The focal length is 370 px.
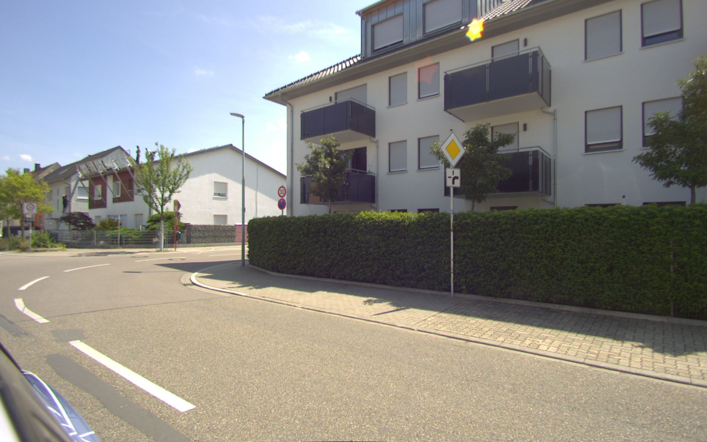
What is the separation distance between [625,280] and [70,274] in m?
15.1

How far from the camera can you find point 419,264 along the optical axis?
8.94 metres

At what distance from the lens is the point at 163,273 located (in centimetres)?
1367

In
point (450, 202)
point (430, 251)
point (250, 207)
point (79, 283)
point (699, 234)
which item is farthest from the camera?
point (250, 207)

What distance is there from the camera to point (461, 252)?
27.1 feet

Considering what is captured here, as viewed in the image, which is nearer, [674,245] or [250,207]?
[674,245]

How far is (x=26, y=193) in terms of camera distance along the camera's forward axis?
78.3 feet

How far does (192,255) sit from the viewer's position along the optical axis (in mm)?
21746

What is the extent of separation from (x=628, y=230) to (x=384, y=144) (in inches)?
405

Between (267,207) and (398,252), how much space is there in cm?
2931

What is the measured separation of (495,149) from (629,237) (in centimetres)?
355

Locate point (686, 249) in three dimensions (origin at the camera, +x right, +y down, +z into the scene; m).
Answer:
(5.51, 0.47, 5.98)

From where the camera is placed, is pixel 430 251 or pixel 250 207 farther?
pixel 250 207

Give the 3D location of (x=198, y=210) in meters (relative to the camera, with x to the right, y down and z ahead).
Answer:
(-12.71, -0.76, 31.26)

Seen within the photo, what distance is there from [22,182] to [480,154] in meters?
28.7

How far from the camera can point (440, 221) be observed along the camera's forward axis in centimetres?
861

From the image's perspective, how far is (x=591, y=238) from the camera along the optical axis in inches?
272

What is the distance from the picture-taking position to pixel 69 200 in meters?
35.3

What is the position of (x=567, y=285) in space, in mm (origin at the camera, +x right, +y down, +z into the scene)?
(4163, 1212, 6967)

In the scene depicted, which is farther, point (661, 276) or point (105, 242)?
point (105, 242)

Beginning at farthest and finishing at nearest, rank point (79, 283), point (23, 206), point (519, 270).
point (23, 206) > point (79, 283) > point (519, 270)

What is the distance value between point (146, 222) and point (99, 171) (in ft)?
30.0

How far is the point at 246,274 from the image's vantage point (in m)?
12.8
